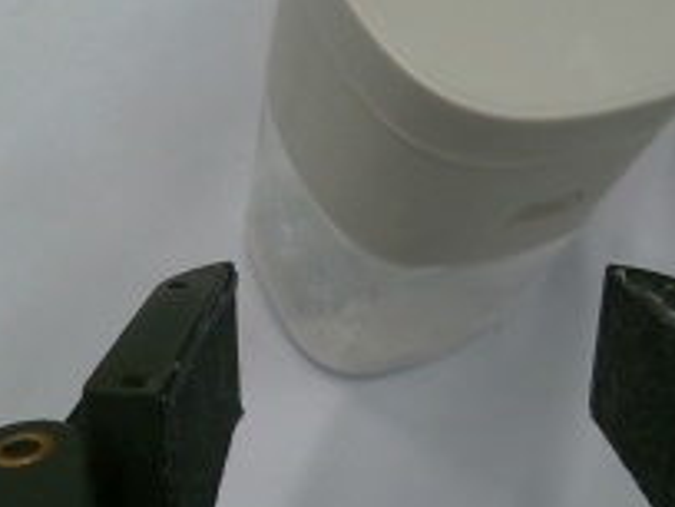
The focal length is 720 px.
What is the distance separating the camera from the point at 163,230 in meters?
0.221

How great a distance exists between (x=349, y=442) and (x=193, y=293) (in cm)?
11.3

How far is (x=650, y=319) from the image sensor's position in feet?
0.300

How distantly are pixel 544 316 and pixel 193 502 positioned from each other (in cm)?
17.2

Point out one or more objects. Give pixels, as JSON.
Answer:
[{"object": "jug", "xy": [474, 124]}]

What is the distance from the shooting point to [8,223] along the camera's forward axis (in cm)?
21.2

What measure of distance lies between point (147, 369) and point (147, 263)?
5.57 inches

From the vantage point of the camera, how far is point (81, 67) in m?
0.246

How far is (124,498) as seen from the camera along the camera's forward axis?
7.4cm

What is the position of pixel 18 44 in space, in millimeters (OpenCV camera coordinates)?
(-107, -69, 247)

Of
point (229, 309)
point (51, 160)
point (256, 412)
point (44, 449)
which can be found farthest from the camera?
point (51, 160)

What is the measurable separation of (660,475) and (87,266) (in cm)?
16.8

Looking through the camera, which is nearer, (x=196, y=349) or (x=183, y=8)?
(x=196, y=349)

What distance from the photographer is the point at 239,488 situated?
7.31 inches

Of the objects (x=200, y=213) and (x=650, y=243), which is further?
(x=650, y=243)

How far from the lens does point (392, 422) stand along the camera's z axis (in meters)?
0.202

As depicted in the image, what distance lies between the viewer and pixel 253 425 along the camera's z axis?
19.5 centimetres

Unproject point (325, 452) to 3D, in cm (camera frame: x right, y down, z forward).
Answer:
(-0.3, 5.5, 19.5)
